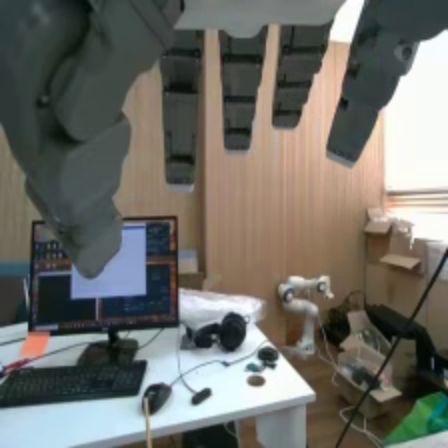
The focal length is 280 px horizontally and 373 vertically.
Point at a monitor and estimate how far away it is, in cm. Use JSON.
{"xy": [137, 291], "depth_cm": 103.4}
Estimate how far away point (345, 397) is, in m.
2.122
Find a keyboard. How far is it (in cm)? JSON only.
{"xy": [25, 387], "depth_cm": 83.8}
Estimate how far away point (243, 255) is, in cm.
269.8
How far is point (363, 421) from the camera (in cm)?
191.4
